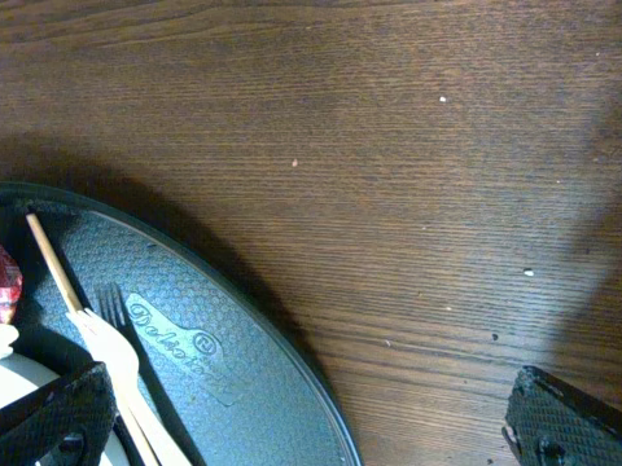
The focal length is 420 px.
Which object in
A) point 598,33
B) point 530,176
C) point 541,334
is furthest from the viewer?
point 541,334

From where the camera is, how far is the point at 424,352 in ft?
0.658

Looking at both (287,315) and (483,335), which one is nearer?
(483,335)

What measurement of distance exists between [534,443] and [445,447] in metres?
0.150

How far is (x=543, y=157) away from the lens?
0.511 ft

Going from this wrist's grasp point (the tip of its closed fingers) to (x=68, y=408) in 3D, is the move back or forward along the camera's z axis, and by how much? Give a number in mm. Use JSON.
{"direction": "back", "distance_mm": 17}

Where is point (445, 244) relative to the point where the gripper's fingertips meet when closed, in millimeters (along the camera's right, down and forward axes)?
(57, -30, 84)

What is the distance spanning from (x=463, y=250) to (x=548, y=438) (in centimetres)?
10.3

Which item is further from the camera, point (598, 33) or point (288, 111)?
point (288, 111)

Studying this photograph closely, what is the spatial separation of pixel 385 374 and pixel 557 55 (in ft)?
0.515

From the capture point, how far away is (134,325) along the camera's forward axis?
248mm

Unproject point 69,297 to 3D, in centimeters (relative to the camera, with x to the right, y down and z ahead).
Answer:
(-14.4, 3.8, 24.9)

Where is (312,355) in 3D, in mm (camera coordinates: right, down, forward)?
(1, 64, 221)

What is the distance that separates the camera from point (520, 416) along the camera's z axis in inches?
3.60

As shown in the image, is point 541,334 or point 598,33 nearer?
point 598,33

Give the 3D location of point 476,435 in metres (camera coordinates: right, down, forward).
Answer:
(0.083, 0.101, 0.209)

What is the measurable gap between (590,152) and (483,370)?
10.5cm

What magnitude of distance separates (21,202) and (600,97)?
276mm

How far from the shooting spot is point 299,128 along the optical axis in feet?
0.590

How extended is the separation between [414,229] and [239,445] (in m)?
0.179

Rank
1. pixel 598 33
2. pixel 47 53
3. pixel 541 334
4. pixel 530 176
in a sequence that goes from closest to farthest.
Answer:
pixel 598 33
pixel 530 176
pixel 541 334
pixel 47 53

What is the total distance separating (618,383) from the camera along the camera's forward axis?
0.178 meters

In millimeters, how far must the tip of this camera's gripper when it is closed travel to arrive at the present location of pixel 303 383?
136

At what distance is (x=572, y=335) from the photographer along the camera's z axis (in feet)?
0.578

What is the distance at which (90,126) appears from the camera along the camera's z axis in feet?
0.694

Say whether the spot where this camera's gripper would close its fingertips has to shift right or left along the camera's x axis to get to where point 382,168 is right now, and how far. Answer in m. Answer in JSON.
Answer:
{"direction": "right", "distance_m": 0.030}

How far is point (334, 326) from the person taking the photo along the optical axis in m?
0.211
